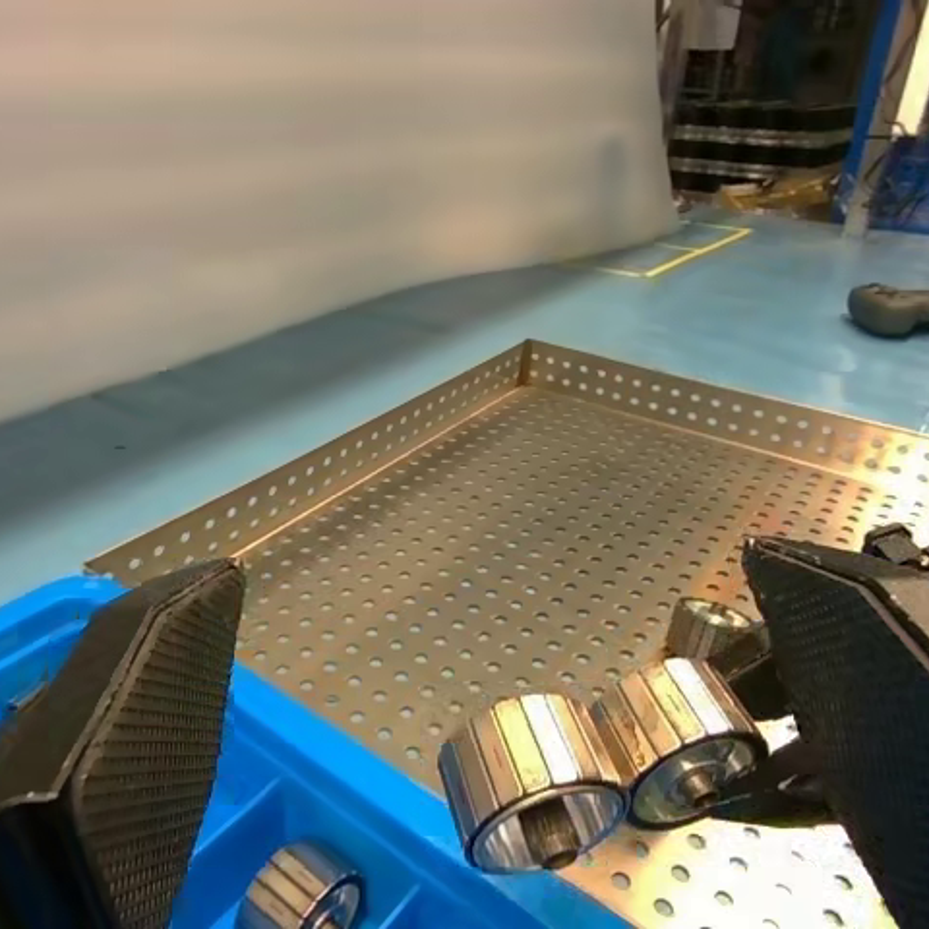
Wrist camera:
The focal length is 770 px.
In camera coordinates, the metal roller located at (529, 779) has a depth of 144 mm.
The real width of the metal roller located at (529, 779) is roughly 33 mm.
